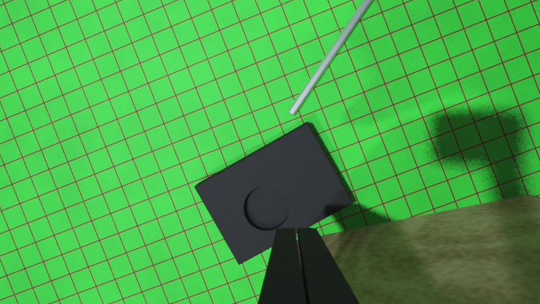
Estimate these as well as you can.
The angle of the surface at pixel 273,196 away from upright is 90 degrees.
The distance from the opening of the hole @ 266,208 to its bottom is 0.4 cm.
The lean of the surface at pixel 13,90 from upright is 90 degrees.
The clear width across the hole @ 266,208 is 2.3 cm.
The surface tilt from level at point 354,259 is 90 degrees.
